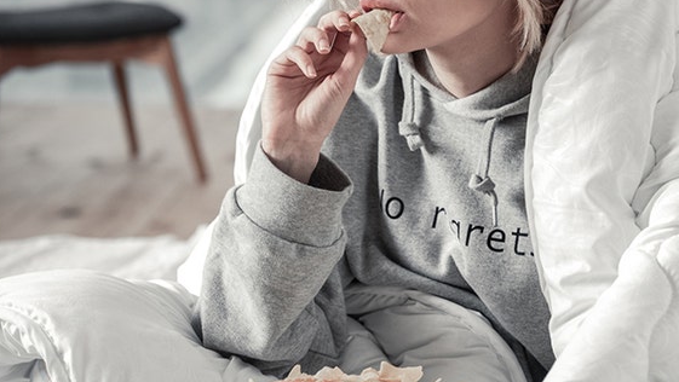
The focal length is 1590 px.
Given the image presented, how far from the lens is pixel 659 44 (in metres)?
1.47

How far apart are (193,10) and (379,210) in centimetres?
344

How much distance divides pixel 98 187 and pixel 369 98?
231cm

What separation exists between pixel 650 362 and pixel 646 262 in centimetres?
8

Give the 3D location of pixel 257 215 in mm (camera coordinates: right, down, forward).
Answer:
(-76, 23, 1463)

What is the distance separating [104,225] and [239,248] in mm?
2112

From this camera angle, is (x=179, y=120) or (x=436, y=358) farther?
(x=179, y=120)

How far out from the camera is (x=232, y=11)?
198 inches

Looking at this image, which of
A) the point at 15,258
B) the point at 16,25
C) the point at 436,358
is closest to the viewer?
the point at 436,358

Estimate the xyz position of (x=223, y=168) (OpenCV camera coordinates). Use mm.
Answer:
(-296, -57, 4063)

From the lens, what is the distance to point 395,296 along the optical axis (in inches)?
64.3

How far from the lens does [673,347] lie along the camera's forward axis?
1.33 m

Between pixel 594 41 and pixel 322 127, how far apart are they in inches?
10.4

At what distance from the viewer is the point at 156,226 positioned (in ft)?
11.6

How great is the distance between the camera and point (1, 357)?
1.44 metres

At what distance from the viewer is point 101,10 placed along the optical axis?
3804 mm

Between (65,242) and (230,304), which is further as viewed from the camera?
(65,242)

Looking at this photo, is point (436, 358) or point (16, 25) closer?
point (436, 358)

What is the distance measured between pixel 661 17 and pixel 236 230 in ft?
1.48

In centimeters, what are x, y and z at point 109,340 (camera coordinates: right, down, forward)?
(-20, 13, 141)

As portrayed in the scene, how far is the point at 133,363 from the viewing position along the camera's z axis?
1408mm

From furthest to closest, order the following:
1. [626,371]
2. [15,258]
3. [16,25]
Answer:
[16,25] → [15,258] → [626,371]

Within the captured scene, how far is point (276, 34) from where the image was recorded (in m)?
5.03
